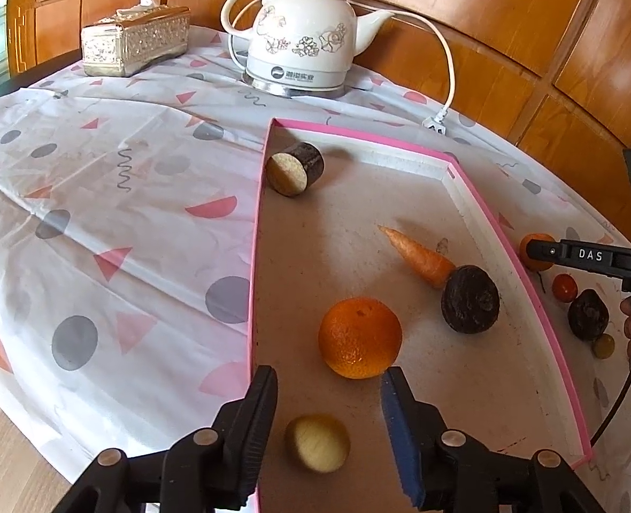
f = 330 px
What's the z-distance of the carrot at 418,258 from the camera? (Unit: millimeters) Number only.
204
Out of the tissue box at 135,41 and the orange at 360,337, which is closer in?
orange
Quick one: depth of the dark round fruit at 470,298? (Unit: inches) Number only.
7
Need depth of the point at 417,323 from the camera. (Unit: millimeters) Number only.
190
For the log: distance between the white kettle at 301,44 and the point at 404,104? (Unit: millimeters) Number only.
198
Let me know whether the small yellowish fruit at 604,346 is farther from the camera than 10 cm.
Yes
